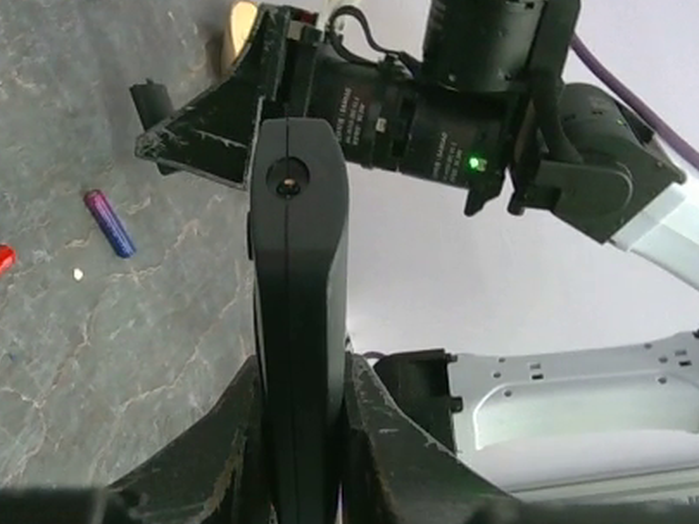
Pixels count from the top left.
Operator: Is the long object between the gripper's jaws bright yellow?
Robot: No, it is dark grey or black.
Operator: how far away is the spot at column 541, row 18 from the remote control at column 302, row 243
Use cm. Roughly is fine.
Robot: 29 centimeters
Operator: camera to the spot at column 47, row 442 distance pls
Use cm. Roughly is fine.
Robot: 30 centimeters
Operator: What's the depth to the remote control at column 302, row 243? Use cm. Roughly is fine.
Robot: 9 centimeters
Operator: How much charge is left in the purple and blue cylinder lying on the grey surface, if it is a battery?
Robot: The photo can't show how much charge it has, so I can't tell.
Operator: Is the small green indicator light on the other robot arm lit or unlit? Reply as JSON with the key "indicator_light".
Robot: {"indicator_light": "lit"}
